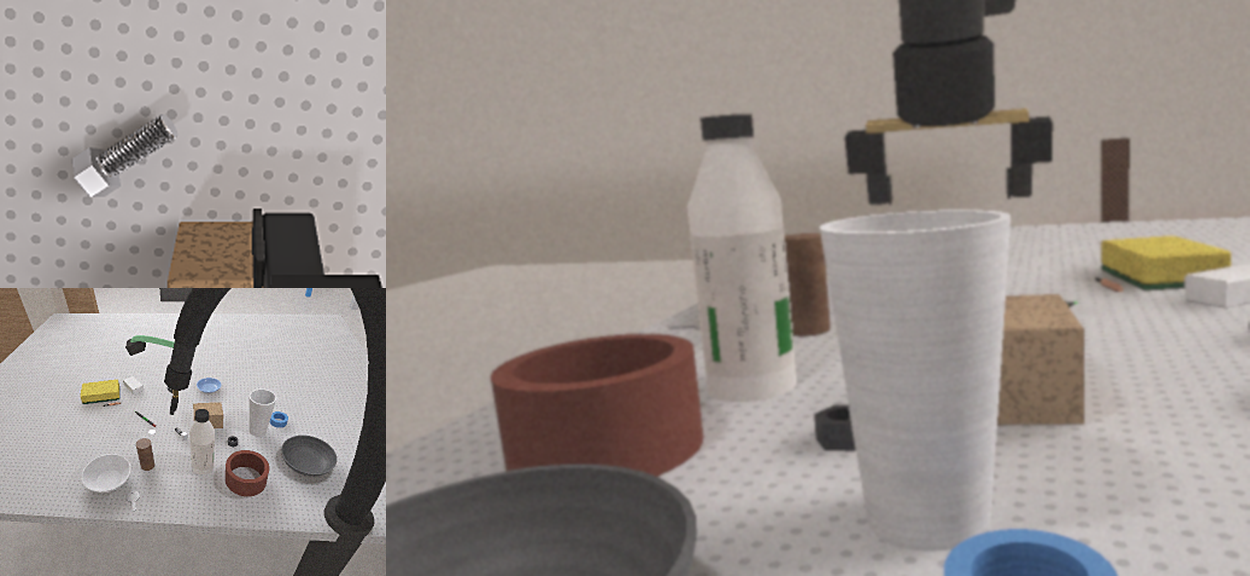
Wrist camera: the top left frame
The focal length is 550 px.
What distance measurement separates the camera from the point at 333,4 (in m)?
0.22

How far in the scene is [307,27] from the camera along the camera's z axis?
22.2 cm

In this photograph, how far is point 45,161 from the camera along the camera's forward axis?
0.822 ft

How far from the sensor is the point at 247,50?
0.23 m
